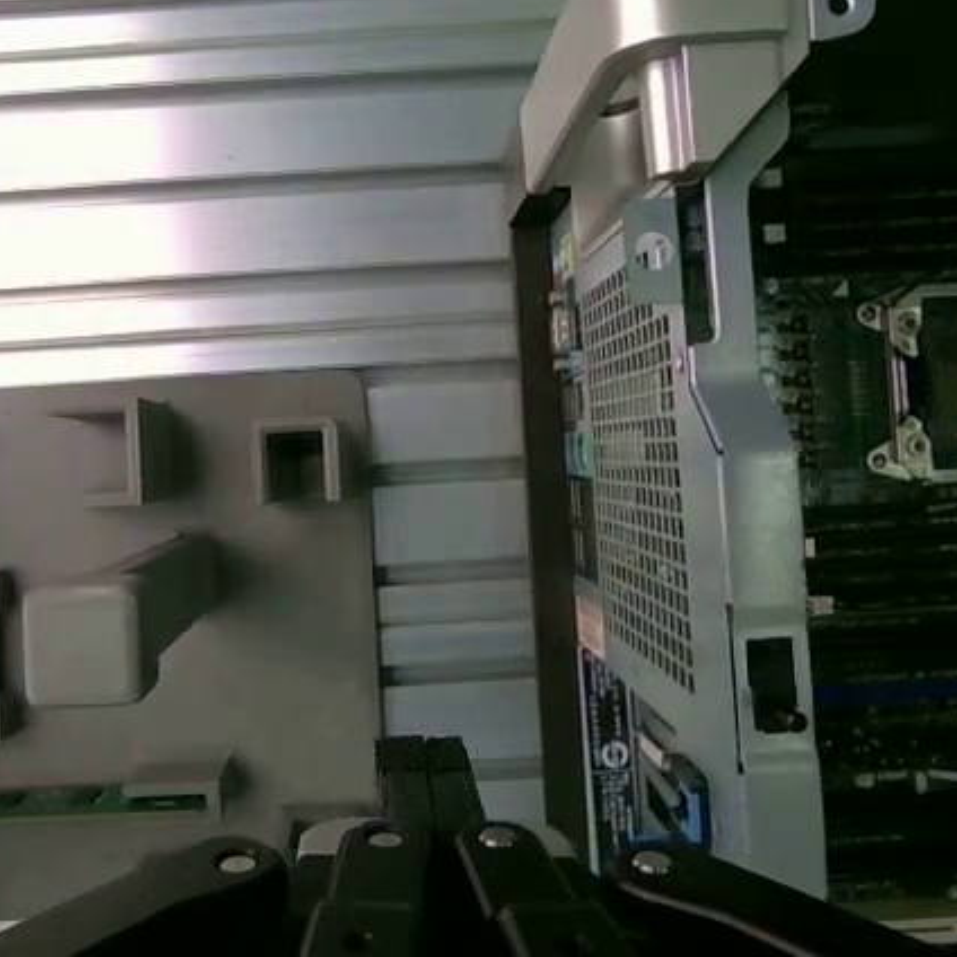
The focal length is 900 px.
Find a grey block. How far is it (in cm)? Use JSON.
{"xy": [98, 635], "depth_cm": 21.1}
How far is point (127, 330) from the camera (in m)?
0.36
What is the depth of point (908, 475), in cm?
33.6
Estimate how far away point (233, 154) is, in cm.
36.2
